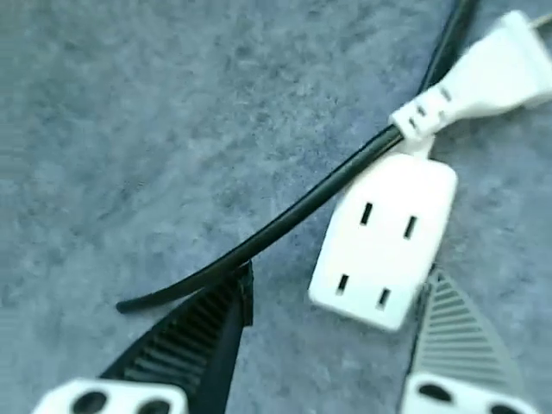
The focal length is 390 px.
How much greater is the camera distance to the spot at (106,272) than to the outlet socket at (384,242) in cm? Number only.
5.5
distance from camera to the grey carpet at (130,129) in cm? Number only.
14.0
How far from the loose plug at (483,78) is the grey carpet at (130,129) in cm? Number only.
11.2
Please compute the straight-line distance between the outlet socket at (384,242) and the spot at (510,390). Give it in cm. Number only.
4.4
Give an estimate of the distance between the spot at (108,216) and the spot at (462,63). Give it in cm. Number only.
13.1
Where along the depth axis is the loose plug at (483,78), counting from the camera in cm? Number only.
9.7
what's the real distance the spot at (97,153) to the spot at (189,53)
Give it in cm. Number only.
5.3
